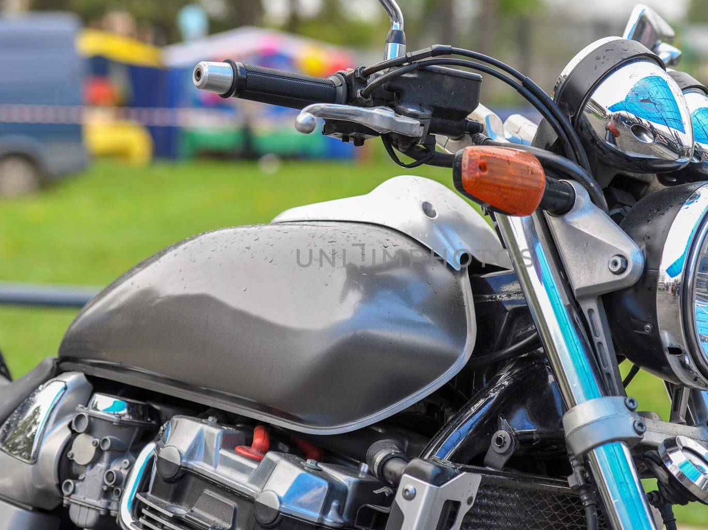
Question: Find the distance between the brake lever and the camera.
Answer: 1.34 meters

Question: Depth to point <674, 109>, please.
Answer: 1.37 meters

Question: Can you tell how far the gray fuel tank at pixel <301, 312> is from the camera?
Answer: 1.49 meters

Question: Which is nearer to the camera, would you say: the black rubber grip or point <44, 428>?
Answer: the black rubber grip

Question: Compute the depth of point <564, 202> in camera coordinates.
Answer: 1.38 meters

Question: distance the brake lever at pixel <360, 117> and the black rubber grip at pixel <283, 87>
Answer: 0.09 meters

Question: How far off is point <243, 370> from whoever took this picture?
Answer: 1.51 meters

